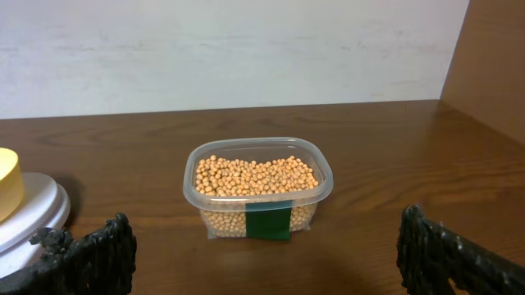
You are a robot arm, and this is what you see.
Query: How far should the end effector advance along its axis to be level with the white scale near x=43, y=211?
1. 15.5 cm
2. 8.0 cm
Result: 1
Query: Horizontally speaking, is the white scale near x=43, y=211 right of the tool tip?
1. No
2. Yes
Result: 1
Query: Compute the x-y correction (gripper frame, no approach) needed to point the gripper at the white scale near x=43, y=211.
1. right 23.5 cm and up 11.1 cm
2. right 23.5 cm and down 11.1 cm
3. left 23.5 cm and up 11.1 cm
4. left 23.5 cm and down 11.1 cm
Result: 4
